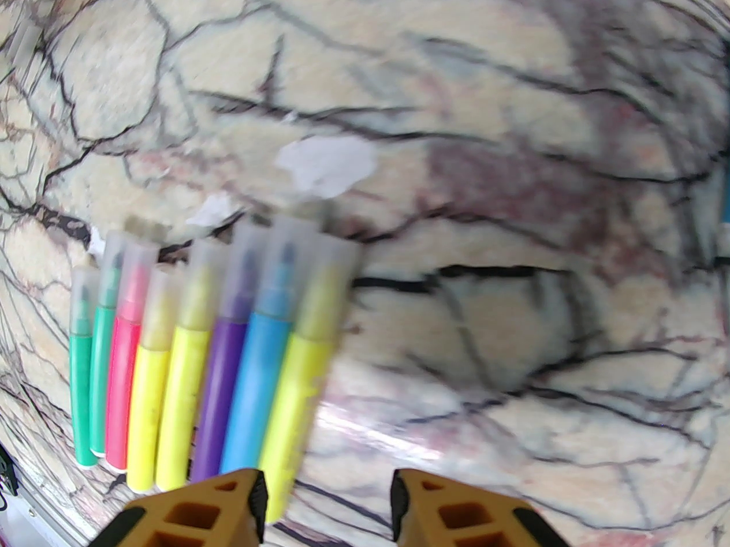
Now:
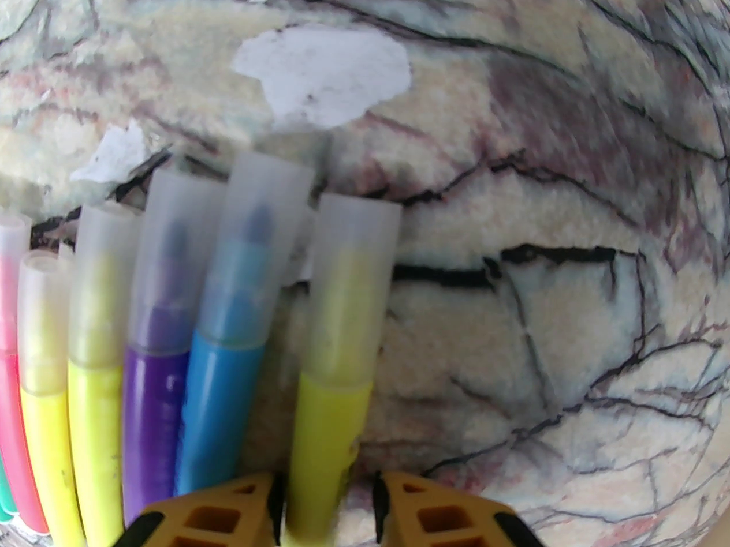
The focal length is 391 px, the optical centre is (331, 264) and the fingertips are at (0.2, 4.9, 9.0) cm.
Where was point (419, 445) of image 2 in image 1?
[391, 402]
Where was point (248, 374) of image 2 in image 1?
[280, 336]
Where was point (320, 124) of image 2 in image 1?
[325, 196]
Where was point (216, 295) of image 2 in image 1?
[264, 290]
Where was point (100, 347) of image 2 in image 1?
[199, 317]
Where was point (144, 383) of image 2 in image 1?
[223, 339]
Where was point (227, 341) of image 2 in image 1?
[269, 314]
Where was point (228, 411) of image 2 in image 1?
[268, 358]
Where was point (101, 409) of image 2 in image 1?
[193, 356]
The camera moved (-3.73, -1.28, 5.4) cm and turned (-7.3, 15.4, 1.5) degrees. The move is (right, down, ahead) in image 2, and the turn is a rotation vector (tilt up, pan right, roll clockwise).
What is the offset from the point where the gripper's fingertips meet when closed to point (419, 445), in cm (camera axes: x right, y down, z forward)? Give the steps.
Same point in image 1: (391, 402)
Lens distortion: small
Corrected for the turn = (391, 402) rotated by (7.3, -15.4, -1.5) degrees = (288, 347)
Disparity in x = 288 - 419 = -131 px
Pixels from centre = 288 - 331 = -43 px
Depth = (focal length * move right - pixels from centre * move ahead) / disparity = (391 * (-3.73) - (-43) * 5.4) / (-131) = (-1458.43 - (-232.2)) / (-131) = -1226.23 / (-131) = 9.4 cm
Right of the camera ≈ 2.4 cm
Down from the camera ≈ 4.8 cm
Offset = (right, down, depth) - fingertips = (2.4, 4.8, 9.4) - (0.2, 4.9, 9.0) = (2.2, -0.1, 0.4) cm
Is that point where the fingertips would close? maybe
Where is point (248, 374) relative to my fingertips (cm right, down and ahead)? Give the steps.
Same point in image 1: (280, 336)
Lens distortion: small
Corrected for the turn = (280, 336) rotated by (7.3, -15.4, -1.5) degrees = (169, 291)
Disparity in y = 291 - 374 = -83 px
Pixels from centre = 291 - 264 = 27 px
Depth = (focal length * move down - pixels from centre * move ahead) / disparity = (391 * (-1.28) - 27 * 5.4) / (-83) = (-500.48 - 145.8) / (-83) = -646.28 / (-83) = 7.8 cm
Right of the camera = (x - centre x) * depth / focal length = (248 - 331) * 7.8 / 391 = -1.7 cm
Down from the camera = (y - centre y) * depth / focal length = (374 - 264) * 7.8 / 391 = 2.2 cm
Offset = (right, down, depth) - fingertips = (-1.7, 2.2, 7.8) - (0.2, 4.9, 9.0) = (-1.9, -2.7, -1.2) cm
Is that point where the fingertips would close? no
